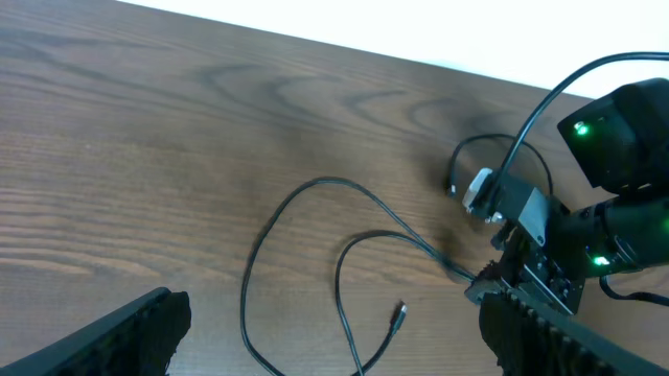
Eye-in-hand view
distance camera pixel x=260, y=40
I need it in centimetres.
48.3
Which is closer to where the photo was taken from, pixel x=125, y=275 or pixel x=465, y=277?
pixel x=125, y=275
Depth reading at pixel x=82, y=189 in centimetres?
35.1
